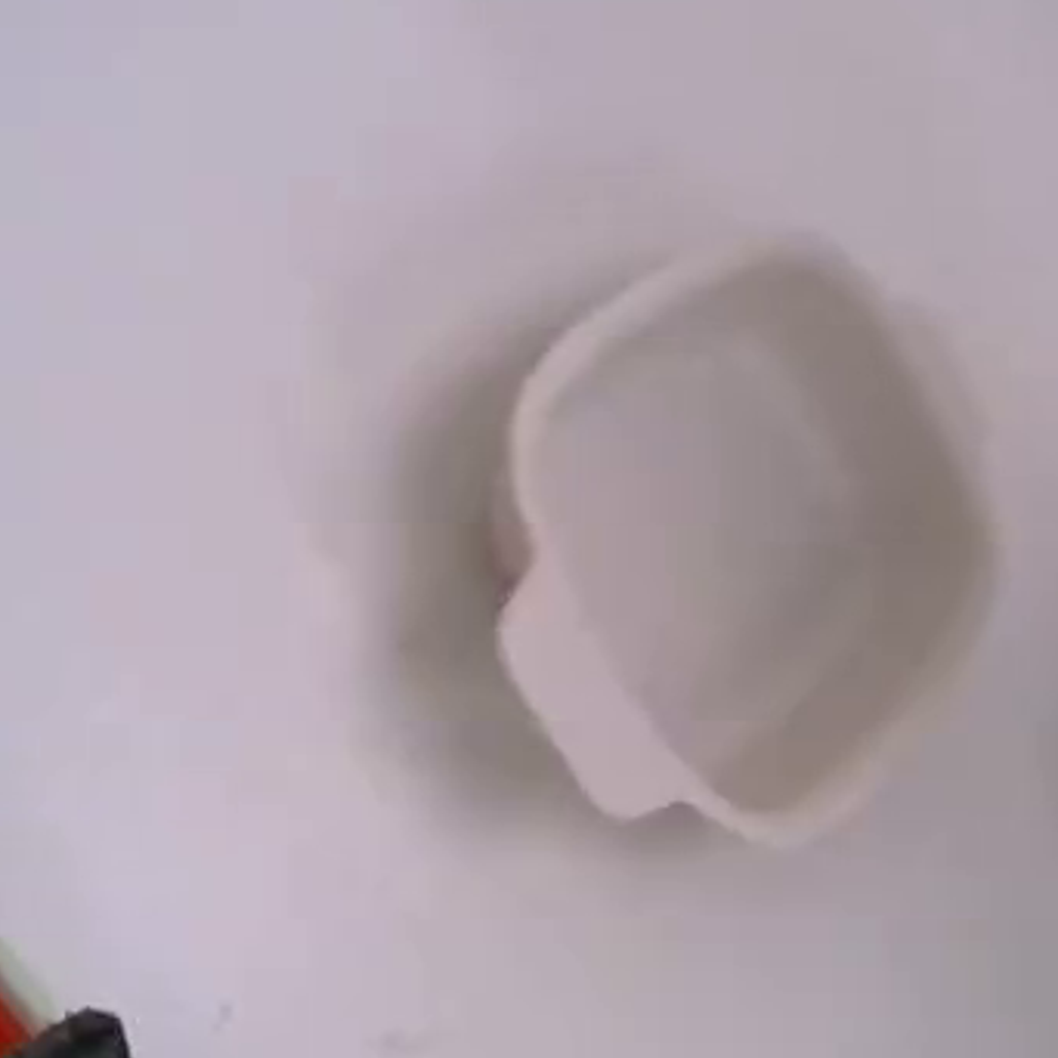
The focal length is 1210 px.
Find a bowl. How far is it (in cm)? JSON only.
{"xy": [747, 542], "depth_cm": 38.2}
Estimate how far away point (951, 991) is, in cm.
40.2
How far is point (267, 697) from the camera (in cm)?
26.1
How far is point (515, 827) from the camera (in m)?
0.298
